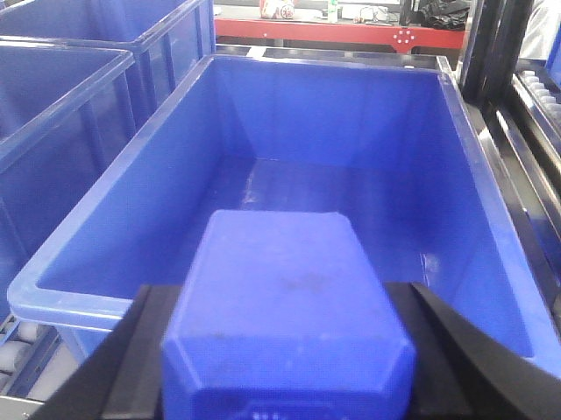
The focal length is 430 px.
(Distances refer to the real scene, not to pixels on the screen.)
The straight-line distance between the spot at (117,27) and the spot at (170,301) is 1158 millimeters.
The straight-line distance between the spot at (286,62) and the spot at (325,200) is 211 millimeters.
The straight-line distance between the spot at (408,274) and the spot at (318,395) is 488 millimeters.
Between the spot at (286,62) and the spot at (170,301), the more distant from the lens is the spot at (286,62).
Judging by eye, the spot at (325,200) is 637 millimeters from the camera.
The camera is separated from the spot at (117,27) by 1096 millimeters.
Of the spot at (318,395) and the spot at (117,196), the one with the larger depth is the spot at (117,196).
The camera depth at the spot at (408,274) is 522 millimeters.
